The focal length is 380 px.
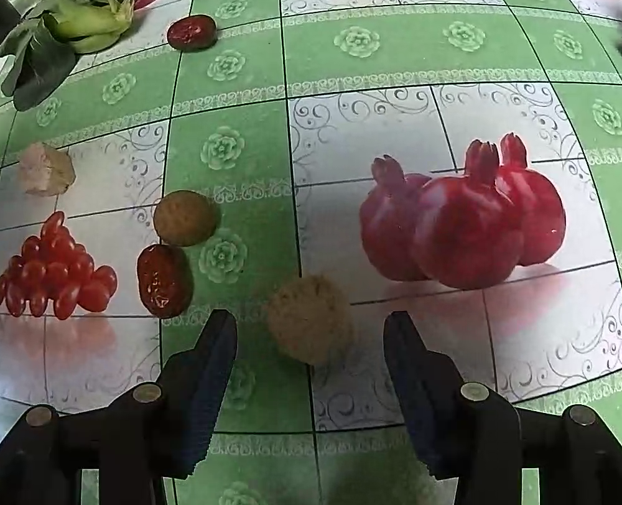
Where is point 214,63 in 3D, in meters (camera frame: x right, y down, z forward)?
(-0.050, -0.097, 0.177)

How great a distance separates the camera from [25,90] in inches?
7.60

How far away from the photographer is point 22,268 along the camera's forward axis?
160mm

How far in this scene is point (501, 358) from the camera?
12.5 centimetres

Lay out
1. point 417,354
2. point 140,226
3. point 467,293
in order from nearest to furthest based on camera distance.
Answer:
point 417,354
point 467,293
point 140,226

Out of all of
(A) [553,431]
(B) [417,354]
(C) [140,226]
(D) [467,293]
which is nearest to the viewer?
(A) [553,431]

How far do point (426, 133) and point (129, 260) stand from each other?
139 millimetres

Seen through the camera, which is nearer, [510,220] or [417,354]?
[417,354]

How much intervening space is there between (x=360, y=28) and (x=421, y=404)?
17.8 centimetres

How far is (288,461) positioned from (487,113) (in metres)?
0.17

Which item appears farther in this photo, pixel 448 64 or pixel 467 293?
pixel 448 64

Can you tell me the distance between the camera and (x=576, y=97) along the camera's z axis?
0.488 feet

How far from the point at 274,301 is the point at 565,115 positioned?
6.25 inches

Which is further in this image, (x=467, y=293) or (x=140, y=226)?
(x=140, y=226)

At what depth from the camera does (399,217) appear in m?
0.14

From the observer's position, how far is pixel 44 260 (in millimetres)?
159

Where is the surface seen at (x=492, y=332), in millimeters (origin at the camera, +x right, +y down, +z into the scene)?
(67, 30, 128)

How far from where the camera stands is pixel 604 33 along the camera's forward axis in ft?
0.52

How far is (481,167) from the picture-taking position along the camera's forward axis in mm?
145

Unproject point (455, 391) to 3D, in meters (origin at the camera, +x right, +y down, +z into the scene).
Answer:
(0.031, 0.030, 0.075)

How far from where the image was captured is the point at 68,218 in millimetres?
163

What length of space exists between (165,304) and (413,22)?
0.594 feet

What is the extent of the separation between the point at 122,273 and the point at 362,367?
0.11 metres
